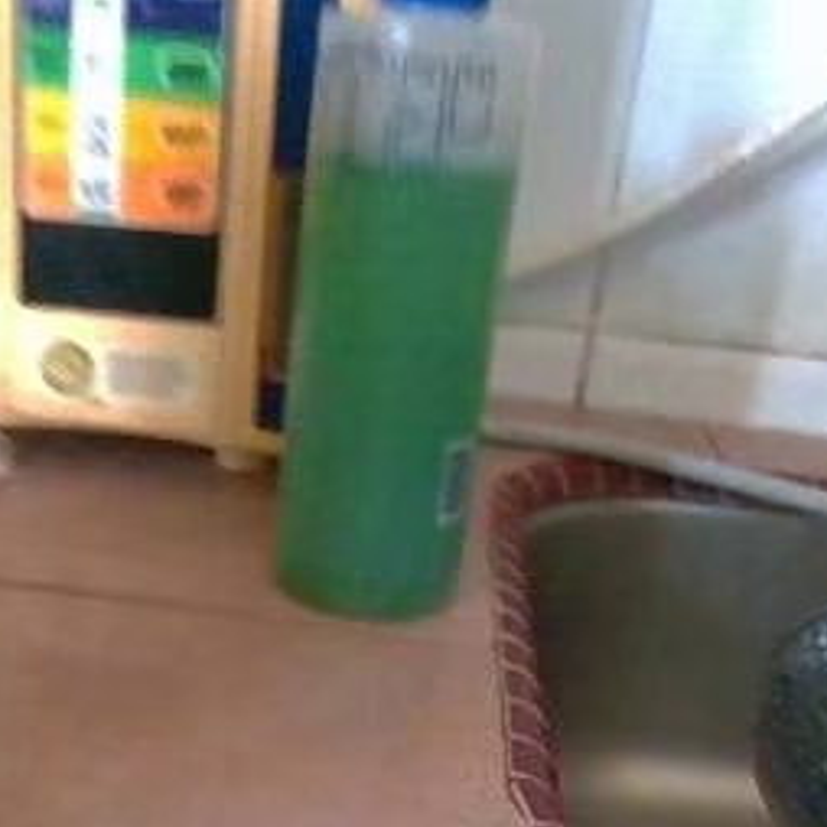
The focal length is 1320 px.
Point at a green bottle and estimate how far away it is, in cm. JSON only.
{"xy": [395, 330], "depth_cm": 35.2}
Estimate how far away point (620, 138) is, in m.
0.559
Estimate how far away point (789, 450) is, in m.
0.573
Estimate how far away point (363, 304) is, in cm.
35.1
